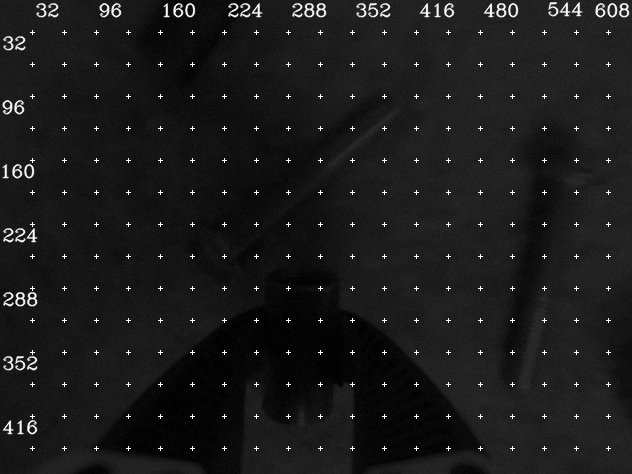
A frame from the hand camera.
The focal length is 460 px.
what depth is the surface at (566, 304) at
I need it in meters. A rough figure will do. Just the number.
0.14
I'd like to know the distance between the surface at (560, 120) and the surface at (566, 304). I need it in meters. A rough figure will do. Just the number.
0.06
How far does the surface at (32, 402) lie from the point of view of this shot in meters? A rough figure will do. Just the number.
0.14
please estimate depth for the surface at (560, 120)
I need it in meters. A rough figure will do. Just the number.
0.14
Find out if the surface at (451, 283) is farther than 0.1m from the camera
yes
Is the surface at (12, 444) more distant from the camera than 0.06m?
yes
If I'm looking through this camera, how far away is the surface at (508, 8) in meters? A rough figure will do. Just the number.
0.14
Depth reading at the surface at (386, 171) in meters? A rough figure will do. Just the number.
0.14
